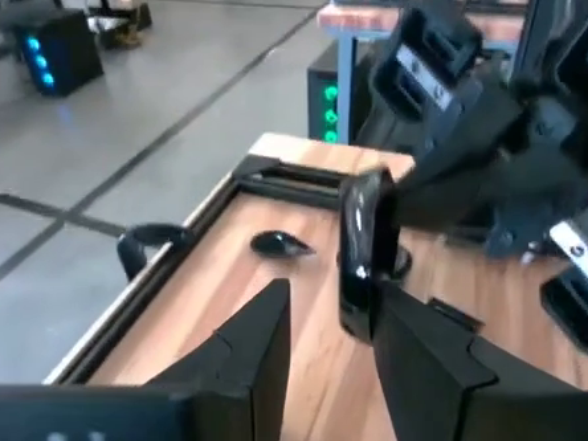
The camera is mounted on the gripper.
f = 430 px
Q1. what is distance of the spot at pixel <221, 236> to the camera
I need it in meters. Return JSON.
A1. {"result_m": 0.606}

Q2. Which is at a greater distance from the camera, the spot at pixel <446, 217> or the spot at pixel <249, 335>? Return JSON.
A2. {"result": "spot at pixel <446, 217>"}

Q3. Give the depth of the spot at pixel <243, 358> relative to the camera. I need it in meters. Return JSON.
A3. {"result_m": 0.064}

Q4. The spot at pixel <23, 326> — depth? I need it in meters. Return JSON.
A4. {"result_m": 1.595}

